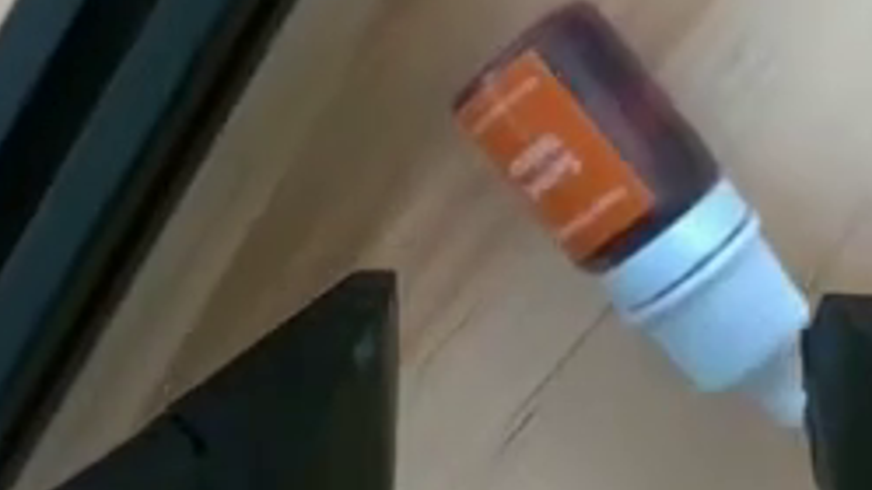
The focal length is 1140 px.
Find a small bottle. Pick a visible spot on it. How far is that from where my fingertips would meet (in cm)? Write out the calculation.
Where the fingertips would meet: pixel (616, 328), depth ≈ 11.0 cm
Small bottle: pixel (565, 113), depth ≈ 11.0 cm
Forward = object depth − fingertip depth = 11.0 − 11.0 = 0.0 cm
Right of the fingertips ≈ -0.5 cm
Down from the fingertips ≈ -2.1 cm
Straight-line distance = √(forward² + right² + down²) = √(0.0² + (-0.5)² + (-2.1)²) = 2.2 cm
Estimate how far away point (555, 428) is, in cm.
12.7
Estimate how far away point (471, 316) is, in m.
0.128
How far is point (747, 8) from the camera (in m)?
0.127
